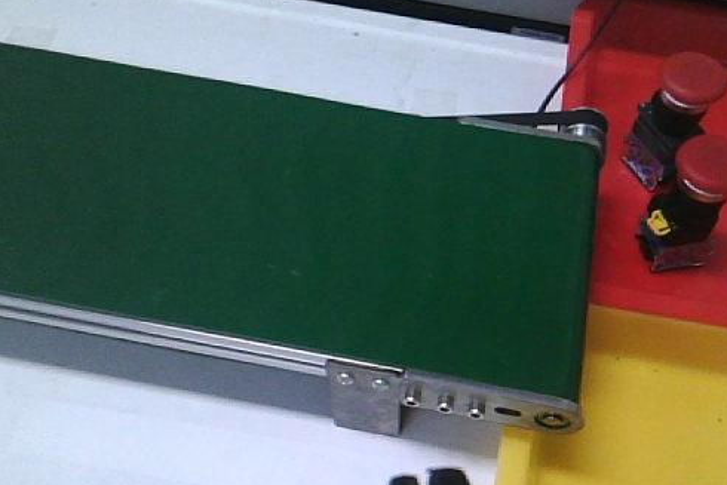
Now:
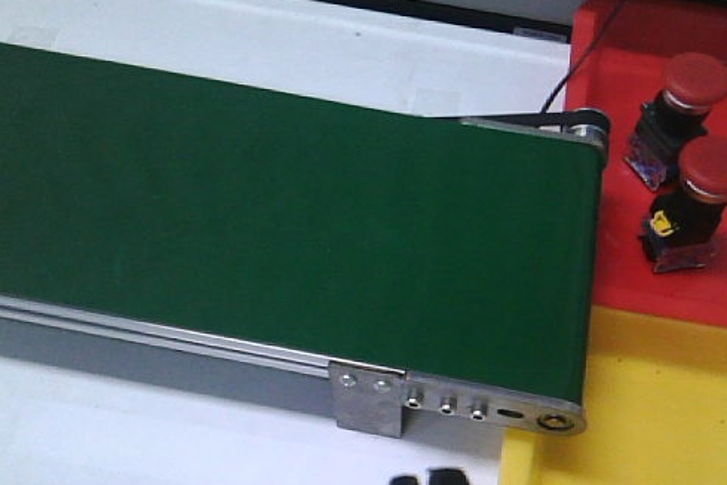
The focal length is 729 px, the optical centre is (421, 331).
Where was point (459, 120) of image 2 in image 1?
[457, 120]
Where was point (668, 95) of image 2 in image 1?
[665, 95]
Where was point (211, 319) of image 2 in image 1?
[209, 318]
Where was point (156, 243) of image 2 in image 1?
[154, 243]
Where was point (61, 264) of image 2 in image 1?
[60, 263]
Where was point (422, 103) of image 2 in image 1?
[419, 102]
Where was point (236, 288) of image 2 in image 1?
[234, 287]
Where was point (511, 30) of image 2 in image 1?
[509, 30]
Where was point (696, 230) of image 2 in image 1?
[694, 229]
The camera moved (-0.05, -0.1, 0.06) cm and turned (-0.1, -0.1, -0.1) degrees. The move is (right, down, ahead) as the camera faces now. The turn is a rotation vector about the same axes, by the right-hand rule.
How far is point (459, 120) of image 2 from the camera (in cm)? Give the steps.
In image 1: (457, 120)
Lens distortion: small
Corrected for the turn = (457, 120) rotated by (0.1, 0.1, 0.1) degrees = (459, 119)
Disparity in y = 119 − 120 = -1 px, too small to triangulate
Depth ≈ 39.0 cm
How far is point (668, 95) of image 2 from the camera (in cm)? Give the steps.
In image 1: (665, 95)
Lens distortion: small
Corrected for the turn = (665, 95) rotated by (0.1, 0.1, 0.1) degrees = (667, 94)
Disparity in x = 667 − 668 = -1 px, too small to triangulate
Depth ≈ 41.1 cm
